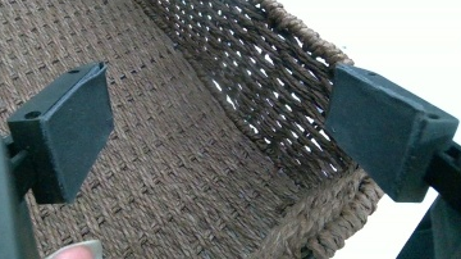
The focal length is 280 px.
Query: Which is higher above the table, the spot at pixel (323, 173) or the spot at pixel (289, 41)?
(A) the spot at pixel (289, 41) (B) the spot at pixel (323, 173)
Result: (A) the spot at pixel (289, 41)
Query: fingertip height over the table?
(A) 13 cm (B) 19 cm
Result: (A) 13 cm
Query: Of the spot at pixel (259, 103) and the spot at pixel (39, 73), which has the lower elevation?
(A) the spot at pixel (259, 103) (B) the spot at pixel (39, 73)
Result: (B) the spot at pixel (39, 73)
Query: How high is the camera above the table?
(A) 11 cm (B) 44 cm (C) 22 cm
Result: (C) 22 cm
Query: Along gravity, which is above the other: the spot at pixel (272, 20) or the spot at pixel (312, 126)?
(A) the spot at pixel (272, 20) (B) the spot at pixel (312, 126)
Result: (A) the spot at pixel (272, 20)
